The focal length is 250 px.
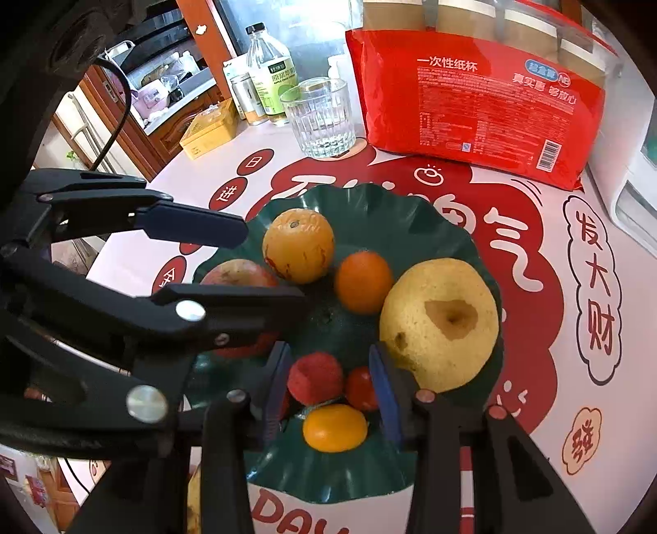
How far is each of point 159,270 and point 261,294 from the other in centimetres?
26.4

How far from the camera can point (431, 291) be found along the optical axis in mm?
114

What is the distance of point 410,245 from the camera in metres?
0.18

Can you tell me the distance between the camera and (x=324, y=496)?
10.5cm

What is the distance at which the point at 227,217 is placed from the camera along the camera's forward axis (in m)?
0.12

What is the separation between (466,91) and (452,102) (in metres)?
0.02

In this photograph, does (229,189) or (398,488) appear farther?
(229,189)

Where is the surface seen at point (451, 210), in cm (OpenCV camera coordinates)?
(11.4, -6.8, 20.9)

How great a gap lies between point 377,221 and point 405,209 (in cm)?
2.5

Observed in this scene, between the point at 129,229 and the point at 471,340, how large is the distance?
16.6cm

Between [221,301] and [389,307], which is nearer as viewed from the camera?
[221,301]

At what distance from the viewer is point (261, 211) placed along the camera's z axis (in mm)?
220

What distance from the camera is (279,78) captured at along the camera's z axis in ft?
0.95

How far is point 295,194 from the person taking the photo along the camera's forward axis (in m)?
0.26

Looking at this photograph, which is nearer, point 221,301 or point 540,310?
point 221,301

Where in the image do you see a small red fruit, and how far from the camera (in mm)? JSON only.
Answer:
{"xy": [315, 377], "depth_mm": 130}

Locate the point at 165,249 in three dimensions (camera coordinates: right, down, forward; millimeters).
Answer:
(-216, -44, 278)

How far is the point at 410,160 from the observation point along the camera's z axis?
25.3 centimetres
